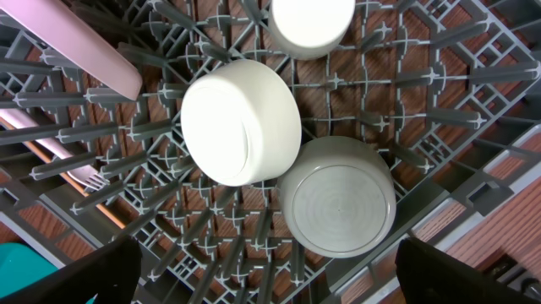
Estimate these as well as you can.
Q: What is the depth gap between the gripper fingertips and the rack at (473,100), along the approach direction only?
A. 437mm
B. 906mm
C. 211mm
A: C.
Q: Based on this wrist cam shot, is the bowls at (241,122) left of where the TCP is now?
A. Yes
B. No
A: A.
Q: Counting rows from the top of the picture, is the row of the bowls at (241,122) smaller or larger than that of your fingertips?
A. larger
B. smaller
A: B.
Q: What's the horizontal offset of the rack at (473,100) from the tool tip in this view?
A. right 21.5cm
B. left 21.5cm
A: A.
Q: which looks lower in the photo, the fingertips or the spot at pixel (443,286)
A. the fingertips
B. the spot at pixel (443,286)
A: B.
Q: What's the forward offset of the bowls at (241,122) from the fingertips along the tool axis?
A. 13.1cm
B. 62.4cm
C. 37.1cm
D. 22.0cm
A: A.
